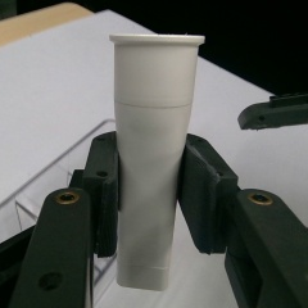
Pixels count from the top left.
[request] If you measured from the camera, would point <125, 230> or point <4, 257> be closer?
[reply] point <4, 257>
[request] Length of the straight line joining point <125, 230> and the white tube located at <152, 159>?
[reply] 30 mm
[request] Which is closest to the camera between point <208, 246> and point <81, 66>?
[reply] point <208, 246>
